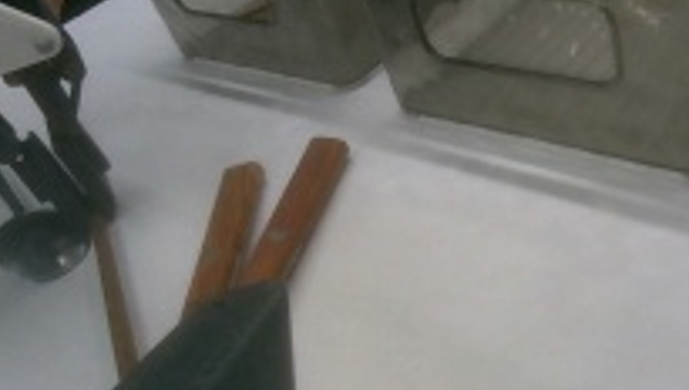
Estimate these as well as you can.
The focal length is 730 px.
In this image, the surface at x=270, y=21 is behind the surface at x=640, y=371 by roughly 7.2 inches.
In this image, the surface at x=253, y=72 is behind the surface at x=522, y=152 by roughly 5.3 inches.
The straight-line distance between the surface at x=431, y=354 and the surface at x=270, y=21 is 8.1 inches.
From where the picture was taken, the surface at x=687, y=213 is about 8.7 inches away.
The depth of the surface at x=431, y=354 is 8.4 inches.
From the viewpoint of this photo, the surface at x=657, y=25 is 8.0 inches away.
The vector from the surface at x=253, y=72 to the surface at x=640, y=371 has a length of 11.0 inches.
